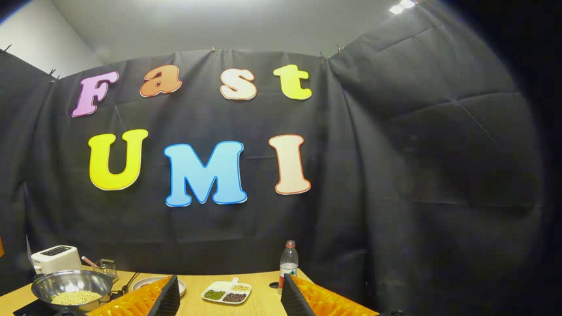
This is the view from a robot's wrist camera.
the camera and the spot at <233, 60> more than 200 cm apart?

Nope

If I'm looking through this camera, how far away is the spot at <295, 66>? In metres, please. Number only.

1.182

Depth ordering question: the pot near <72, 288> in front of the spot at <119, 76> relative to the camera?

Yep

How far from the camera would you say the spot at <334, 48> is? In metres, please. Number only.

1.468

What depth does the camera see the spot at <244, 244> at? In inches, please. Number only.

32.3

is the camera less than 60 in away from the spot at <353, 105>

Yep

